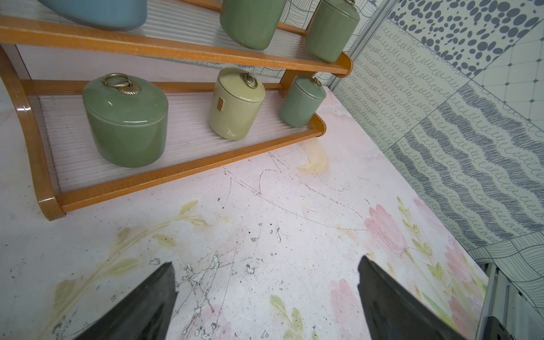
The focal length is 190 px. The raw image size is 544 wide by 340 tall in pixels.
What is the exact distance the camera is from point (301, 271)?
0.277 meters

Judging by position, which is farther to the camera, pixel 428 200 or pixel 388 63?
pixel 388 63

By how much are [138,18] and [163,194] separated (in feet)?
0.598

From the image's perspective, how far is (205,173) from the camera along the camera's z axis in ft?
0.988

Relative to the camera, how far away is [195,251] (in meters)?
0.233

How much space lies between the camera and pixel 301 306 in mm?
249

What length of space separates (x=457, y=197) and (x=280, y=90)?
1.964 feet

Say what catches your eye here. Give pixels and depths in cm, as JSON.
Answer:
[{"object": "small brown tag", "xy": [219, 104], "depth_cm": 29.8}]

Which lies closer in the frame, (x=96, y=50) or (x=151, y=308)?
(x=151, y=308)

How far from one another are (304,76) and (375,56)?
0.452 meters

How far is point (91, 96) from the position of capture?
182mm

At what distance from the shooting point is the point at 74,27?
0.448ft

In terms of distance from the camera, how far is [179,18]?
0.743 ft

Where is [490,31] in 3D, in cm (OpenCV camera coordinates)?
(55.0, -30.9, 47.0)

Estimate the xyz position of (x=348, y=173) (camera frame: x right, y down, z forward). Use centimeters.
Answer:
(20.0, 1.8, 47.4)

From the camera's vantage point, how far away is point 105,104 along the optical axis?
18.3 cm

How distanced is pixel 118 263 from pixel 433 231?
65.1 cm

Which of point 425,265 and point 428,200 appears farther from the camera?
point 428,200
